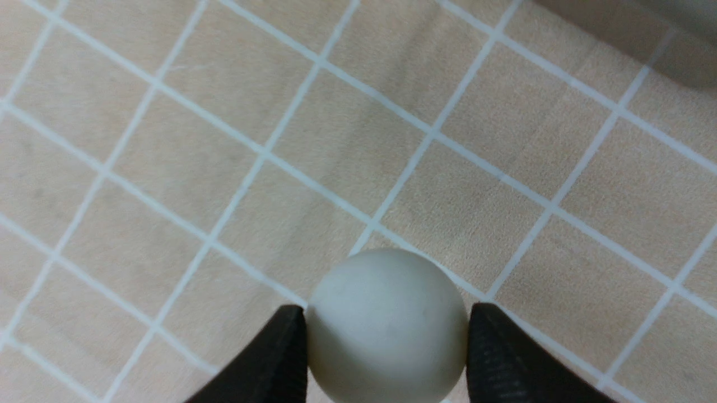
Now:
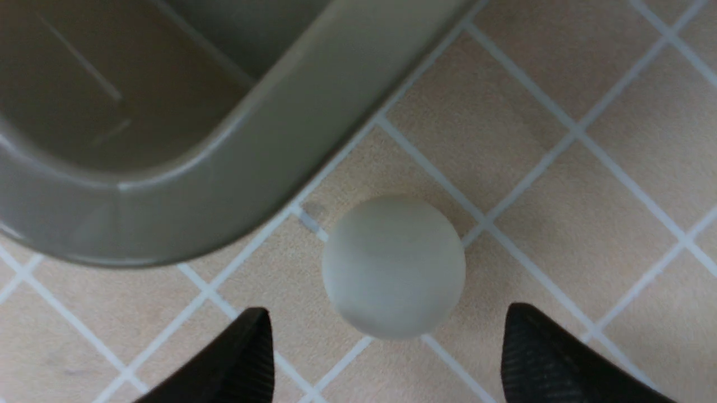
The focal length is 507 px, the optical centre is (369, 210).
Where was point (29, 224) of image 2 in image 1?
moved
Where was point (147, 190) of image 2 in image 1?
moved
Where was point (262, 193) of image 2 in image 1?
moved
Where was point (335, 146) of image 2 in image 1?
moved
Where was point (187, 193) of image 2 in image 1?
moved
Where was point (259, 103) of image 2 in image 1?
moved
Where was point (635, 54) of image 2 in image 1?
out of view
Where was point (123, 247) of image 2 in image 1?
moved
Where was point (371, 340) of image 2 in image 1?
out of view
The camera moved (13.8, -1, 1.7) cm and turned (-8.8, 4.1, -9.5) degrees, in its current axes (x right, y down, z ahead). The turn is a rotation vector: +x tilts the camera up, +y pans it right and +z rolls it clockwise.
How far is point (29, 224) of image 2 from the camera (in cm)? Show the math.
Same point in image 1: it moved, so can't triangulate
Depth: about 7.0 cm
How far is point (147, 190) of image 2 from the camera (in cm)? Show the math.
Same point in image 1: it moved, so can't triangulate
Depth: about 6.6 cm
